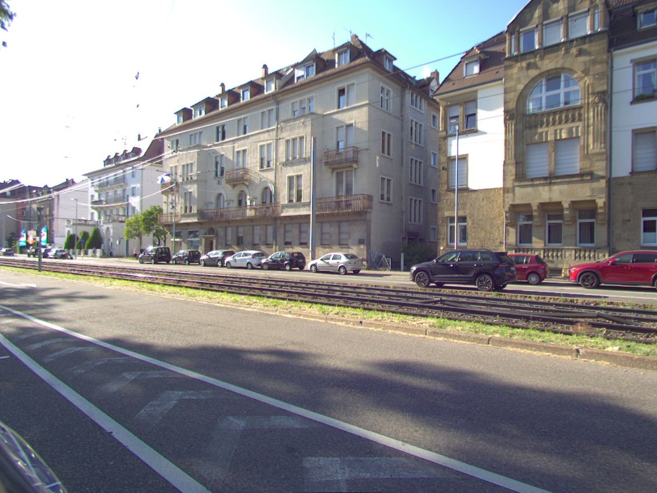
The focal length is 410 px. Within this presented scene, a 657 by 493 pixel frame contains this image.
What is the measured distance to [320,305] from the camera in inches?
444

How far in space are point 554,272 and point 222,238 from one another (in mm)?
32133

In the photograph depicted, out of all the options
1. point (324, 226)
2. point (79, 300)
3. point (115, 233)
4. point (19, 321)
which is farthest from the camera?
point (115, 233)

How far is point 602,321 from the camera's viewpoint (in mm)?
8170

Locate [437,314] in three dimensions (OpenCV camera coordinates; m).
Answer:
(2.72, 1.64, 10.12)

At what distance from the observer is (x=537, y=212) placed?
2254 cm

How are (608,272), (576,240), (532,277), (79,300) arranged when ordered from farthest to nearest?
(576,240) > (608,272) > (532,277) > (79,300)

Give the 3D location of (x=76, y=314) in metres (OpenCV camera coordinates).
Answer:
(-5.69, 1.50, 9.51)

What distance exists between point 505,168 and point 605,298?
1190cm

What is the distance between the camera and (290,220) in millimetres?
36739

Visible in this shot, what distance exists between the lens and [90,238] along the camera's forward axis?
70150mm

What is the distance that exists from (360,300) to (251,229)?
29.9 meters

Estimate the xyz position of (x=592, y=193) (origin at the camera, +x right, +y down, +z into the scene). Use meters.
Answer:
(13.63, -2.66, 20.61)

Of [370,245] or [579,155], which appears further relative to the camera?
[370,245]

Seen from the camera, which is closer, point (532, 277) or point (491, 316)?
point (491, 316)

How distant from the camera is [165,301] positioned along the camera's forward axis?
1133 cm

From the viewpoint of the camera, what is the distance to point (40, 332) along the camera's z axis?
7623mm

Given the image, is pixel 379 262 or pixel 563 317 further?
pixel 379 262

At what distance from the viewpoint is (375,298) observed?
13275mm

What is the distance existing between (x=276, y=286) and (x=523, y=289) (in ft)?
32.4

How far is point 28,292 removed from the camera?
14.3 meters

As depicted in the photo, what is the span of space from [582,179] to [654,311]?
1298cm

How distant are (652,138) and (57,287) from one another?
27.7m
